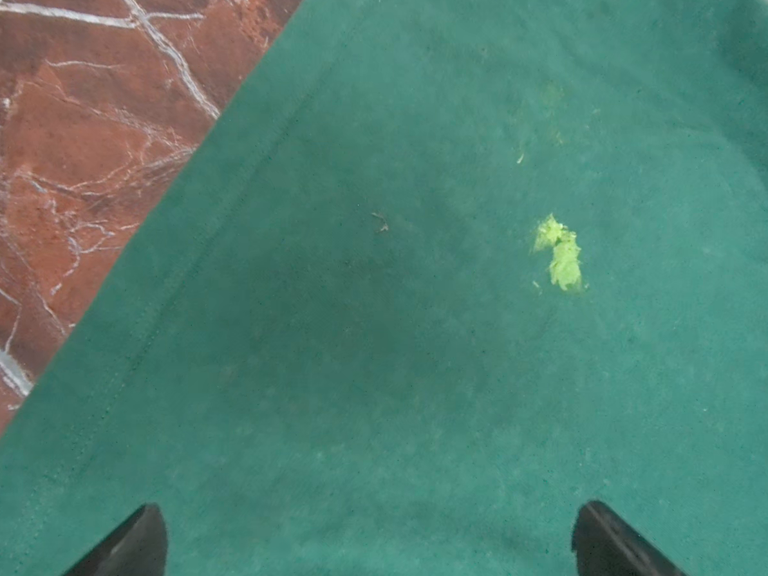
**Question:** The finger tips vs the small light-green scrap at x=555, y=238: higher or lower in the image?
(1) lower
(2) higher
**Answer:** (1)

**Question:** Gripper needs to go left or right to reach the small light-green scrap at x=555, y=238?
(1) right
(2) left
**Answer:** (1)

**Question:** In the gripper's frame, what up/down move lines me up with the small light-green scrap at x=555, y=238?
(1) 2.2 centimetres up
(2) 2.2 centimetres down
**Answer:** (1)

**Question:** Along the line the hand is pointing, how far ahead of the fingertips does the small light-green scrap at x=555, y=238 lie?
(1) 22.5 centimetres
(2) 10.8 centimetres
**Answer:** (2)

